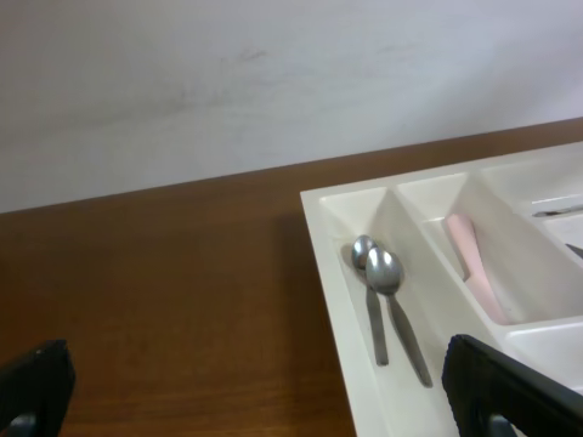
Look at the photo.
Operator: I need to know which of the tray located at <339, 273> and the white wall located at <237, 85> is farther from the camera. Reply in plain English.
Robot: In terms of distance to the camera, between the tray located at <339, 273> and the white wall located at <237, 85> the larger belongs to the white wall.
Operator: What's the 3D distance the surface at <199, 230> to the small spoons located at <383, 270>? Reply in plain English.
Robot: The straight-line distance between the surface at <199, 230> and the small spoons located at <383, 270> is 24.7 cm.
Operator: Depth to the small spoons located at <383, 270>, please. Reply in plain English.
Robot: The camera sees the small spoons located at <383, 270> at a depth of 34.9 cm.
Operator: Which of the surface at <199, 230> and the surface at <528, 170> is at the front, depth-wise? Reply in plain English.
Robot: Between the surface at <199, 230> and the surface at <528, 170>, the one closer to the camera is the surface at <528, 170>.
Operator: Which is nearer in depth, the surface at <203, 321> or the surface at <516, 387>? Reply in plain English.
Robot: Of the surface at <203, 321> and the surface at <516, 387>, nearest the camera position is the surface at <516, 387>.
Operator: the surface at <324, 287> further than 60 cm from cam
(Y/N)
Robot: N.
Operator: Guess how far the surface at <560, 219> is from the lens. Reply in plain English.
Robot: The camera depth at the surface at <560, 219> is 32.9 cm.
Operator: Looking at this photo, what's the depth of the surface at <61, 211>? Reply in plain English.
Robot: The range from the camera to the surface at <61, 211> is 61.4 cm.
